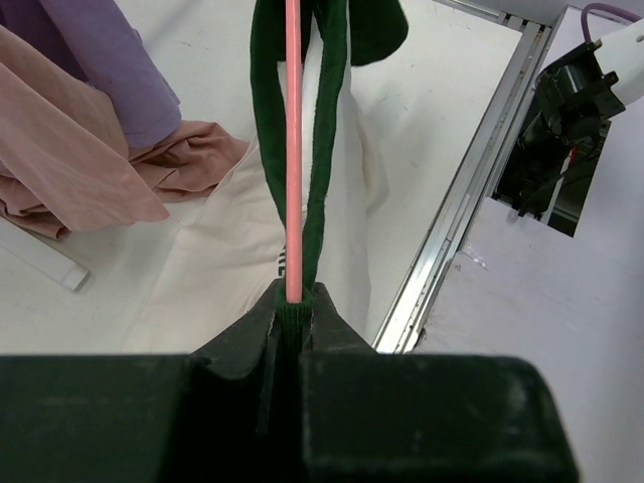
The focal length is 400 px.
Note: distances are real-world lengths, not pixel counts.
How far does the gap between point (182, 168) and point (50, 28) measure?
0.221 m

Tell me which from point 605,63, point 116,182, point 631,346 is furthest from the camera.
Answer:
point 631,346

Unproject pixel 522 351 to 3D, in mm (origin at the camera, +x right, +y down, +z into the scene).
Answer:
(244, 125, 459)

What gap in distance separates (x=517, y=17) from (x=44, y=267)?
0.823 metres

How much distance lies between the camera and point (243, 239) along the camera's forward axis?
0.510 metres

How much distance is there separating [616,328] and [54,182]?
0.615 m

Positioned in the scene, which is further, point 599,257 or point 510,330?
point 599,257

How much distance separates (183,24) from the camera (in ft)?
2.124

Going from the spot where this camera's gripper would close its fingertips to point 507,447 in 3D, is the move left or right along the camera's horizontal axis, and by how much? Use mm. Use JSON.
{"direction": "right", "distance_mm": 20}

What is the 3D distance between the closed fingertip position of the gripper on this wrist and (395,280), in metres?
0.359

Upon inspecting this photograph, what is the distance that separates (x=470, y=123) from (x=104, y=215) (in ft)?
1.626

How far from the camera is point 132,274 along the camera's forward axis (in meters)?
0.495

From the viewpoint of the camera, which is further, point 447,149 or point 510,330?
point 447,149

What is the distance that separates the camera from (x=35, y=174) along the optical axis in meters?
0.313

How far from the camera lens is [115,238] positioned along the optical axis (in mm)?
512

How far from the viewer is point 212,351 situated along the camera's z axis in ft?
0.268

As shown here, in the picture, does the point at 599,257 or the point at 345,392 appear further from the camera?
the point at 599,257

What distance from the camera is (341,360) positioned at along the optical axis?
0.035 meters

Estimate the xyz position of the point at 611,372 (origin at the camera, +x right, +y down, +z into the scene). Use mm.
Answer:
(344, 148, 452)

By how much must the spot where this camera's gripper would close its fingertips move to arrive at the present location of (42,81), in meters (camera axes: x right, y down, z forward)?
(-0.192, -0.136, 0.134)

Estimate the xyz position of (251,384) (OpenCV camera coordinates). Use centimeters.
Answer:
(-1.0, 2.2, 6.1)

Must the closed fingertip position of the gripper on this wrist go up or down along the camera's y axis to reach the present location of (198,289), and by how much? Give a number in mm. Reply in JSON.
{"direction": "down", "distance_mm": 37}

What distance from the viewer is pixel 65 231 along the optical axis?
51.3cm

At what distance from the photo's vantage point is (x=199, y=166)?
1.762 feet

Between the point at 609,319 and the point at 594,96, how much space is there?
0.263m

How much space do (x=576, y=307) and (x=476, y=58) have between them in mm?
400

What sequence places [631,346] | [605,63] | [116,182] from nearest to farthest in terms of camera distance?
[116,182] < [605,63] < [631,346]
